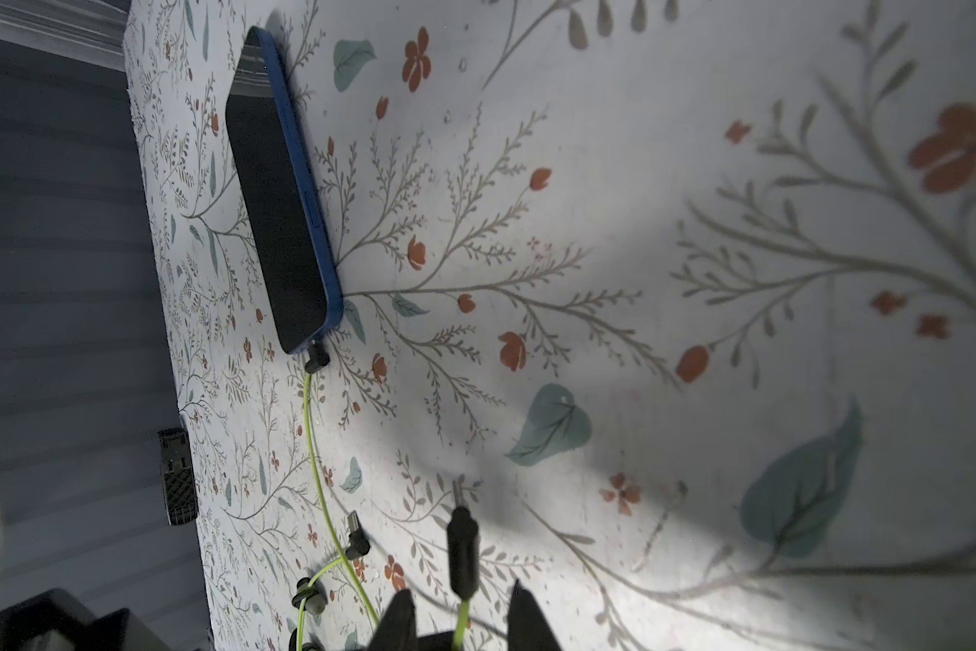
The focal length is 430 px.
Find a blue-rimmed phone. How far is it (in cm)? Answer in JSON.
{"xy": [259, 114], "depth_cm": 22.0}
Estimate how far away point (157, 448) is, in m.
0.546
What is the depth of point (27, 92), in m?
0.480
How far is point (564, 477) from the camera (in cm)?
12.6
